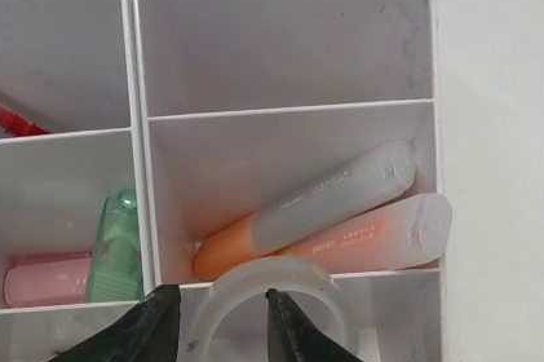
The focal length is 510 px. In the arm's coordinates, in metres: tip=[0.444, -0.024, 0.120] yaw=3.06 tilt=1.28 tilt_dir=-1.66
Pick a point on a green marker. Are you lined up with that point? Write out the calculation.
Green marker: pixel (118, 255)
Where the gripper would land if lowered straight down: (220, 313)
Error right in the image ≈ -0.043 m
Error up in the image ≈ 0.032 m
Image right, in the arm's axes = (cos(yaw), sin(yaw)) = (cos(3.06), sin(3.06)) = (-0.997, 0.082)
Image up, in the arm's axes = (-sin(yaw), cos(yaw)) = (-0.082, -0.997)
Move = error right × image right + error up × image up = -0.043 × (-0.997, 0.082) + 0.032 × (-0.082, -0.997) = (0.040, -0.035) m
New position = tip + move = (0.444, -0.024) + (0.040, -0.035) = (0.484, -0.059) m
Distance to move = √(0.040² + (-0.035)²) = 0.053 m
Lined up (within 0.02 m)? 0.053 ≥ 0.02, so no
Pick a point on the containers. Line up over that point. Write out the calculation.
Containers: pixel (138, 124)
Where the gripper would land if lowered straight down: (220, 313)
Error right in the image ≈ -0.026 m
Error up in the image ≈ 0.052 m
Image right, in the arm's axes = (cos(yaw), sin(yaw)) = (cos(3.06), sin(3.06)) = (-0.997, 0.082)
Image up, in the arm's axes = (-sin(yaw), cos(yaw)) = (-0.082, -0.997)
Move = error right × image right + error up × image up = -0.026 × (-0.997, 0.082) + 0.052 × (-0.082, -0.997) = (0.022, -0.054) m
New position = tip + move = (0.444, -0.024) + (0.022, -0.054) = (0.466, -0.078) m
Distance to move = √(0.022² + (-0.054)²) = 0.058 m
Lined up before moving (within 0.02 m)? 0.058 ≥ 0.02, so no
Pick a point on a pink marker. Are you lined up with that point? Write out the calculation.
Pink marker: pixel (48, 281)
Where the gripper would land if lowered straight down: (220, 313)
Error right in the image ≈ -0.087 m
Error up in the image ≈ 0.036 m
Image right, in the arm's axes = (cos(yaw), sin(yaw)) = (cos(3.06), sin(3.06)) = (-0.997, 0.082)
Image up, in the arm's axes = (-sin(yaw), cos(yaw)) = (-0.082, -0.997)
Move = error right × image right + error up × image up = -0.087 × (-0.997, 0.082) + 0.036 × (-0.082, -0.997) = (0.084, -0.043) m
New position = tip + move = (0.444, -0.024) + (0.084, -0.043) = (0.528, -0.067) m
Distance to move = √(0.084² + (-0.043)²) = 0.094 m
Lined up (within 0.02 m)? 0.094 ≥ 0.02, so no
